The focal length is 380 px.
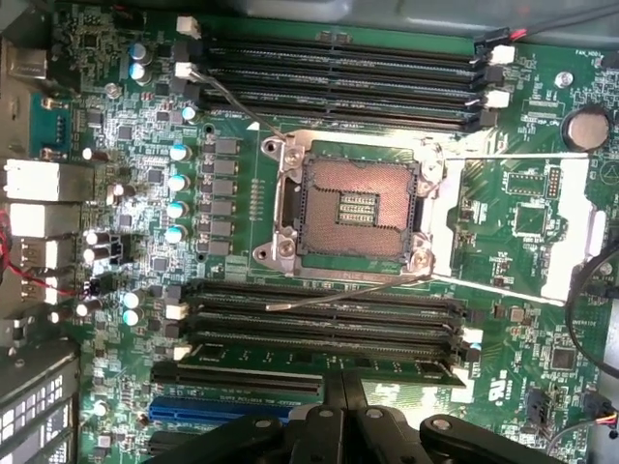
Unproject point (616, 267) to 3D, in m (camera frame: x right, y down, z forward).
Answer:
(0.166, 0.017, 0.202)

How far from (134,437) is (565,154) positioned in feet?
0.84

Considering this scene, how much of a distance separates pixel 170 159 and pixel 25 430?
143 mm

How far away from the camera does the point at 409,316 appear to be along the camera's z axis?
0.20 meters

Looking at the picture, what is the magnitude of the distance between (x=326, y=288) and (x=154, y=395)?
113 mm

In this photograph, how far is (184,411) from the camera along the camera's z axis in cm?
20.1

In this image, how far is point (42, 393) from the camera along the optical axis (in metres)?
0.18

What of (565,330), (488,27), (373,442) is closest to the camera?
(373,442)

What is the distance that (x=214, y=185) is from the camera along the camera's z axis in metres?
0.19

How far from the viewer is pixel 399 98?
0.631ft

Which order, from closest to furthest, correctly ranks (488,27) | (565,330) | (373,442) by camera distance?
1. (373,442)
2. (488,27)
3. (565,330)

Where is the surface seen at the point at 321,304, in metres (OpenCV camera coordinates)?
(0.007, 0.036, 0.204)

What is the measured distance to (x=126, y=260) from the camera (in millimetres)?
197

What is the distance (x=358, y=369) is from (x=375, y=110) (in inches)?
5.09

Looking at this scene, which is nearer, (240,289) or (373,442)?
(373,442)

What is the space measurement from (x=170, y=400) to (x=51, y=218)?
4.42 inches

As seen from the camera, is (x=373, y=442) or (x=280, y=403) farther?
(x=280, y=403)

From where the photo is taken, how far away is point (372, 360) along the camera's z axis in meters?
0.20

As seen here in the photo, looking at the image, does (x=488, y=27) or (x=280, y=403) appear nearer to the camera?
(x=488, y=27)

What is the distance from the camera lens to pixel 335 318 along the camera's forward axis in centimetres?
20.2

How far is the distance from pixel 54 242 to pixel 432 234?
7.43 inches

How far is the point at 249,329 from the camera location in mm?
202

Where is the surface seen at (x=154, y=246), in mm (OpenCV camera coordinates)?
(-82, 5, 202)
